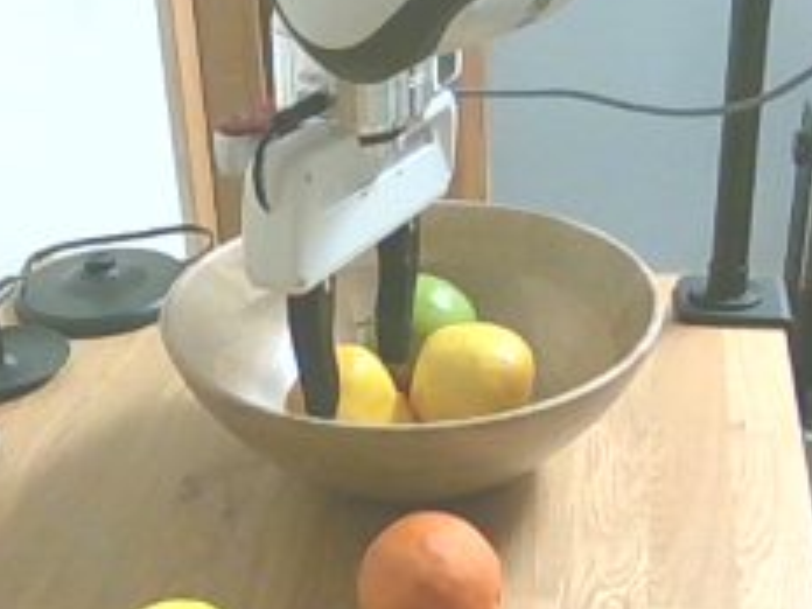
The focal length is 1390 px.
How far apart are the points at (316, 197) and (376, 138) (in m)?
0.06
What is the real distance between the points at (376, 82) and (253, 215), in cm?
12.5
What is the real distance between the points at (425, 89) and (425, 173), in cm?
8.8
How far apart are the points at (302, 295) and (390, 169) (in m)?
0.09
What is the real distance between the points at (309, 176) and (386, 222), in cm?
10.0
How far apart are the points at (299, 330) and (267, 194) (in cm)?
10.5
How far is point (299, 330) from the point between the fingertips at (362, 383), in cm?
8.2
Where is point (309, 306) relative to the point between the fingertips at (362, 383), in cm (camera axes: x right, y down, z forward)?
-3.2, -4.3, -8.2
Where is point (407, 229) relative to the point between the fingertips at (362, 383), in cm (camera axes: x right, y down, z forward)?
2.8, -9.4, -1.0
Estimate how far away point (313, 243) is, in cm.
73.9
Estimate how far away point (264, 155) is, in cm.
70.7
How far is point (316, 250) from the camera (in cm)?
74.3
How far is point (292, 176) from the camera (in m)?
0.71
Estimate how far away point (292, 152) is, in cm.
72.2
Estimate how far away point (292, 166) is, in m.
0.71
